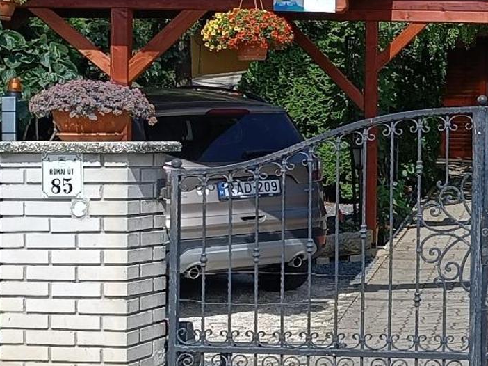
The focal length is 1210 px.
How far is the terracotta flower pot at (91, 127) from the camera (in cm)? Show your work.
Opposite edges: (53, 125), (131, 128)
Physical size ≈ 38.6 cm
Size in the image = √((131 - 53)² + (128 - 125)²) = 78 px
Depth = focal length · physical size / size in the image = 1210 · 38.6 / 78 = 598.8 cm
